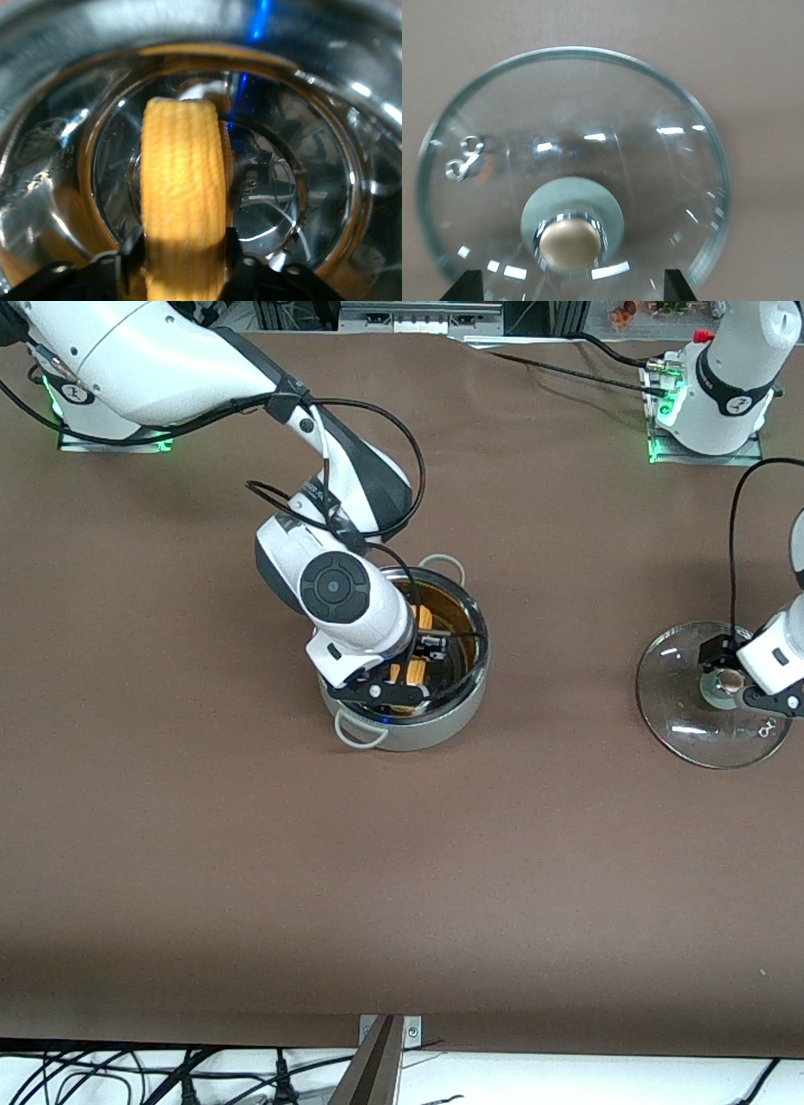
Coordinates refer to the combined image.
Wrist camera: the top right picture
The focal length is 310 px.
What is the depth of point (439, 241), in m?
0.24
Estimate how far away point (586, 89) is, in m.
0.22
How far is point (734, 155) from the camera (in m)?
0.23
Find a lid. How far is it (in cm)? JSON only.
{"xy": [576, 133], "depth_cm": 22.3}
